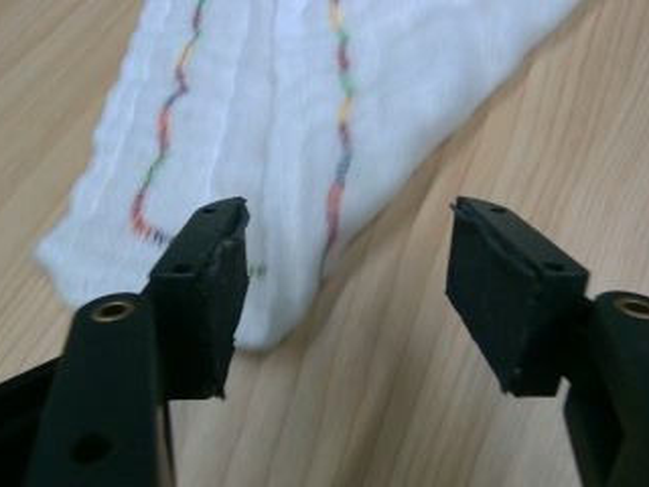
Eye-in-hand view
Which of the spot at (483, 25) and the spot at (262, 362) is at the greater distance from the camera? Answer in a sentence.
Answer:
Given the spot at (483, 25) and the spot at (262, 362), the farther one from the lens is the spot at (483, 25).
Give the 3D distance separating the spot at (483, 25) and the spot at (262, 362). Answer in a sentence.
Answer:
A straight line from the spot at (483, 25) to the spot at (262, 362) would be 14.4 cm long.
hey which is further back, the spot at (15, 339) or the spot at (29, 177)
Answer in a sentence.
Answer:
From the camera's viewpoint, the farther of the spot at (15, 339) and the spot at (29, 177) is the spot at (29, 177).
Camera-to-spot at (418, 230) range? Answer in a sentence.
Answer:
Along the camera's viewing axis, the spot at (418, 230) is 14.1 cm out.
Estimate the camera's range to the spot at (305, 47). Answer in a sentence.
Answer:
In this image, the depth of the spot at (305, 47) is roughly 17.3 cm.
